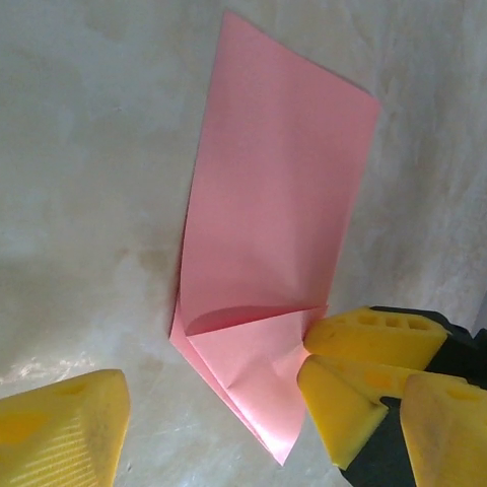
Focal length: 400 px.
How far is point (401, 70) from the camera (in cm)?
20.0
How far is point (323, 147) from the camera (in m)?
0.166
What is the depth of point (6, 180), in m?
0.082
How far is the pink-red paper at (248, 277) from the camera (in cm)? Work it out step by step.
True span: about 13.3 cm
Edge pixels: (220, 397), (302, 58)
Apparent span = sqrt((302 - 220)^2 + (397 - 58)^2) = 349 px
Distance from the camera = focal length * true span / apparent span = 400 * 13.3 / 349 = 15.2 cm
